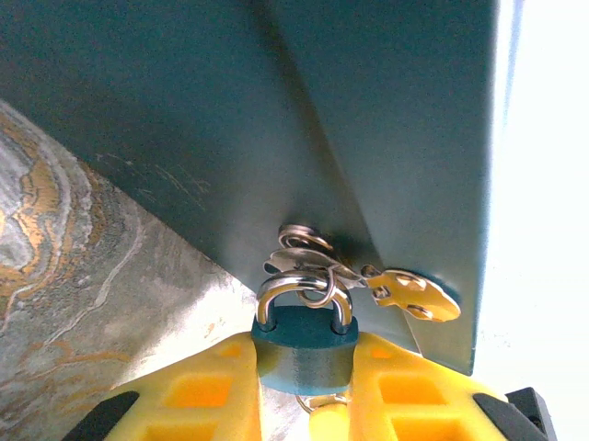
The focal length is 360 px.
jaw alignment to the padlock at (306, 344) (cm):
0.1 to the right, then 1.1 up
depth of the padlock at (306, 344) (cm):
8.1
